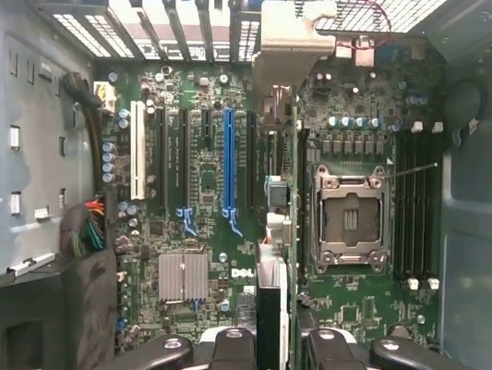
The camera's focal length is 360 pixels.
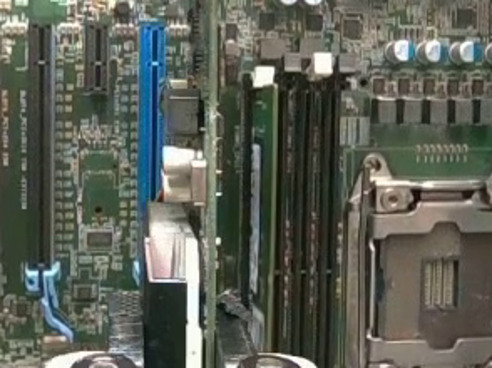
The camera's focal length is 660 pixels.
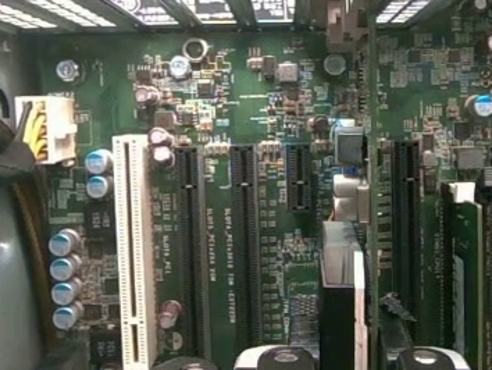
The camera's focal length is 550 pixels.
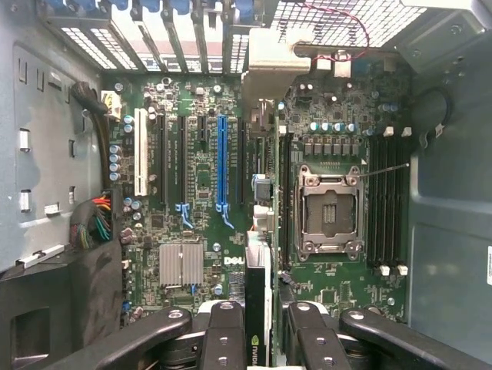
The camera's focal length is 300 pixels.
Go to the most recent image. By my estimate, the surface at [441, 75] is 27 cm from the camera.
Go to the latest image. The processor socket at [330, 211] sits 33 cm from the camera.
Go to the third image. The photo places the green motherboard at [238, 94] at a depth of 21 cm.
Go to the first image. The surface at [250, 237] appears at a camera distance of 34 cm.
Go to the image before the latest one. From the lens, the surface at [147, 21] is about 19 cm away.
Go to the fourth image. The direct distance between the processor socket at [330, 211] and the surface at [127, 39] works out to 25 cm.
